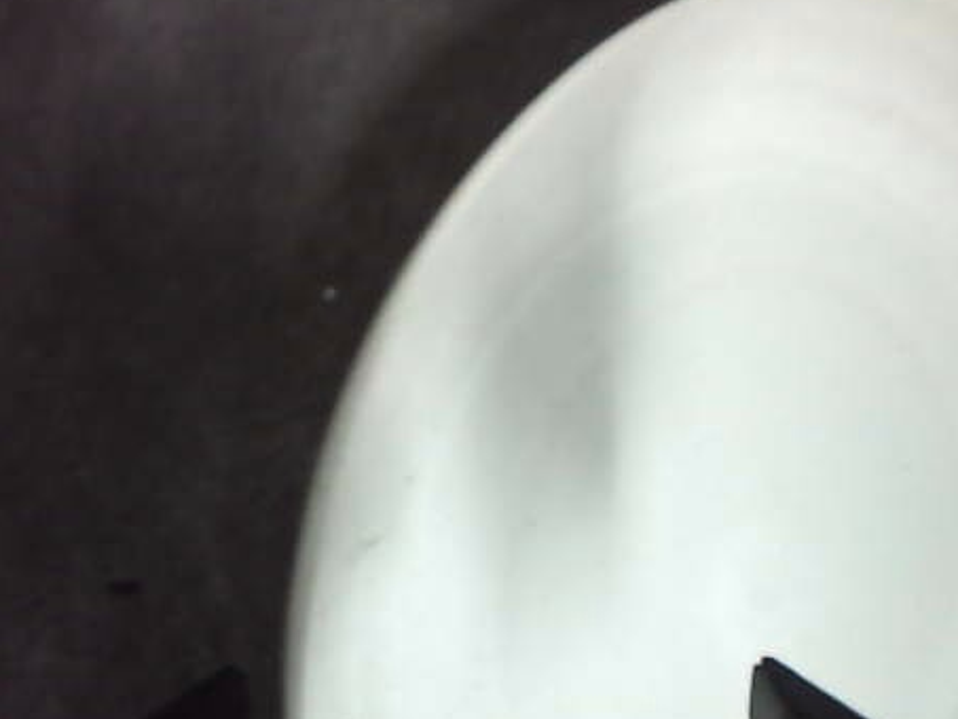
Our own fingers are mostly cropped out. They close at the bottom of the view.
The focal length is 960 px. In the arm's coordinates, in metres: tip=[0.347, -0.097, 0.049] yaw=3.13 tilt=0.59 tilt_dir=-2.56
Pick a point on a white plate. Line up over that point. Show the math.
White plate: at (766, 354)
Spot straight below the gripper: (420, 646)
Offset right in the picture ~ 0.068 m
Offset up in the picture ~ 0.046 m
Picture right, in the arm's axes = (cos(yaw), sin(yaw)) = (cos(3.13), sin(3.13)) = (-1.000, 0.012)
Picture up, in the arm's axes = (-sin(yaw), cos(yaw)) = (-0.012, -1.000)
Move = offset right * picture right + offset up * picture up = 0.068 * (-1.000, 0.012) + 0.046 * (-0.012, -1.000) = (-0.069, -0.045) m
Goal = tip + move = (0.347, -0.097) + (-0.069, -0.045) = (0.278, -0.142) m
Length of the move = sqrt((-0.069)**2 + (-0.045)**2) = 0.082 m
Lined up to begin with (within 0.02 m)? 0.082 >= 0.02, so no
